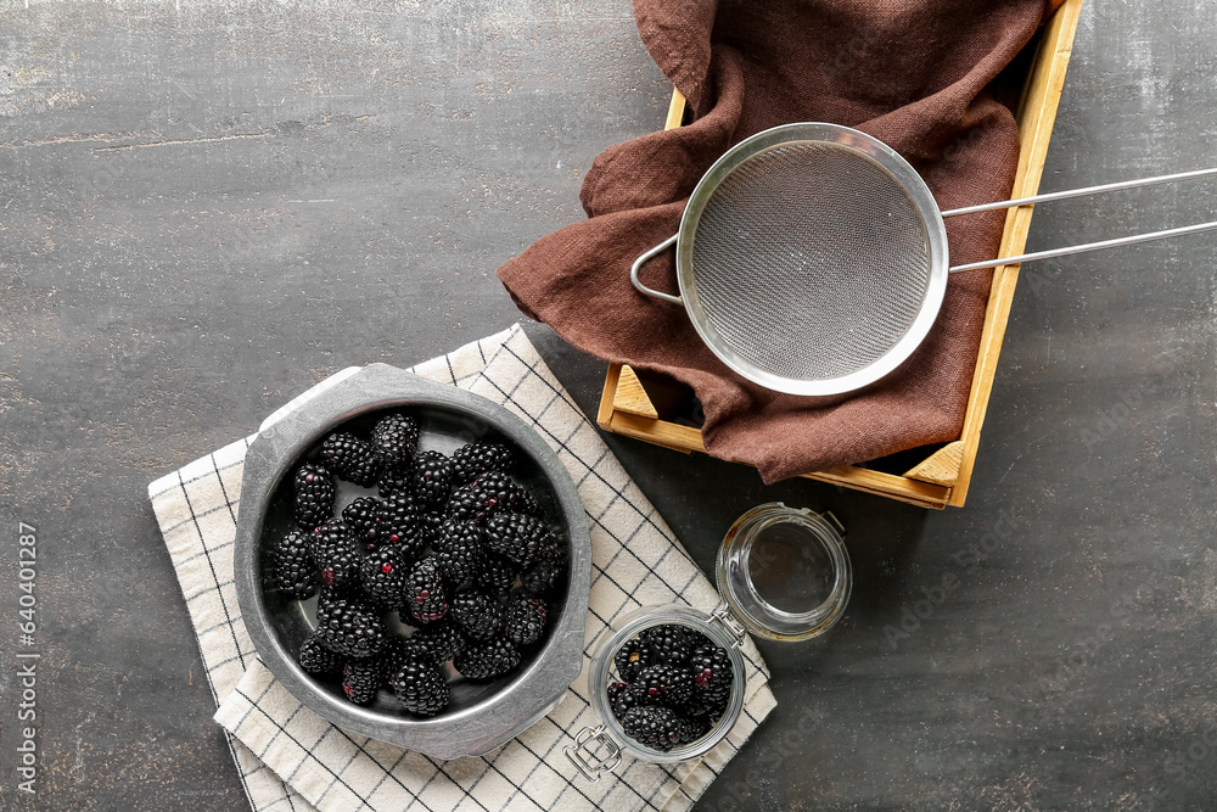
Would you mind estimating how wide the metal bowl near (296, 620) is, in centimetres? 16.8
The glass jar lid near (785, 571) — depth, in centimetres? 43.9
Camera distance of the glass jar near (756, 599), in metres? 0.431
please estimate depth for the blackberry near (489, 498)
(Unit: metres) 0.400
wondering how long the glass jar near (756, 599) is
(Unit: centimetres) 16.1
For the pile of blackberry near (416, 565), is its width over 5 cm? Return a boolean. true
